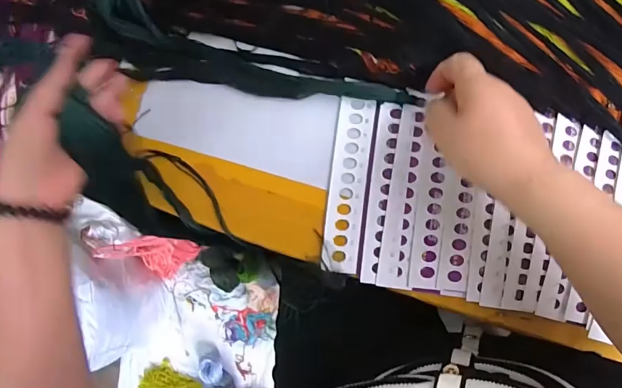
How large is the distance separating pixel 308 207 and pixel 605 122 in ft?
0.903

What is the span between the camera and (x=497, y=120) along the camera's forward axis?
0.284m

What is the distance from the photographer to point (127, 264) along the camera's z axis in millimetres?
1010

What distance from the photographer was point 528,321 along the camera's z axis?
1.127 ft

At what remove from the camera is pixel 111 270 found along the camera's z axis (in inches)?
37.56

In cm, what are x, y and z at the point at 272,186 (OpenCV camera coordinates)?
(-3.6, -0.7, 41.6)

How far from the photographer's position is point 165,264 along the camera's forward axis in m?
1.047

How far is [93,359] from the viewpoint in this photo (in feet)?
2.879

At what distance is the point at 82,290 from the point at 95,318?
0.070 m

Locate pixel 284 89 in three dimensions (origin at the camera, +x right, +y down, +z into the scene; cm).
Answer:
(-2.8, -9.9, 42.0)

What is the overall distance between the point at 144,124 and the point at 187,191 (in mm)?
100

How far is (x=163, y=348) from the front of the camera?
3.844 ft

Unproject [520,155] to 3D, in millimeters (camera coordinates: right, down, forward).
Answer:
(133, -28, 269)

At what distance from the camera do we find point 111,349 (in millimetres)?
923

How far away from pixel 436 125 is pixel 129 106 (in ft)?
1.111

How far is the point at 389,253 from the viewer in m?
0.379
